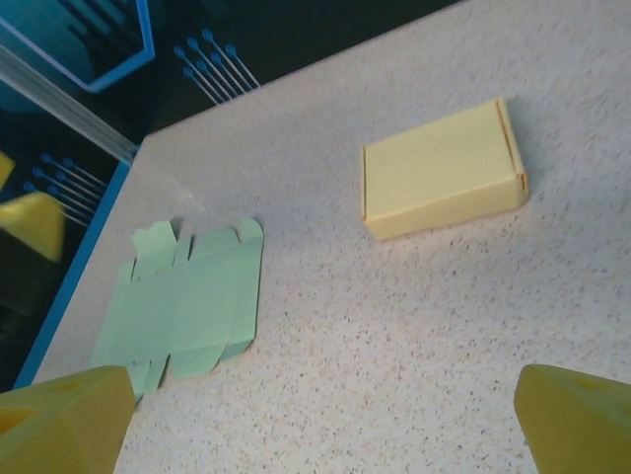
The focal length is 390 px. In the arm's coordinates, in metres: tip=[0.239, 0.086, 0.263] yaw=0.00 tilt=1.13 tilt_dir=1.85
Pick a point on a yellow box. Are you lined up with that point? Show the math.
Yellow box: pixel (452, 170)
Going straight down, the gripper lands at: (502, 459)
Offset right in the picture: about 0.023 m, ignoring height (the point only appears left of the landing spot because of the viewpoint)
Offset up in the picture: about 0.233 m
Picture right, in the arm's axes = (cos(yaw), sin(yaw)) = (cos(0.00), sin(0.00)) = (1.000, 0.000)
Picture up, in the arm's axes = (-sin(yaw), cos(yaw)) = (0.000, 1.000)
Move = offset right * picture right + offset up * picture up = 0.023 * (1.000, 0.000) + 0.233 * (0.000, 1.000) = (0.023, 0.233) m
Goal = tip + move = (0.239, 0.086) + (0.023, 0.233) = (0.262, 0.319) m
Length of the move = sqrt(0.023^2 + 0.233^2) = 0.234 m
Lined up (within 0.02 m)? 0.234 >= 0.02, so no
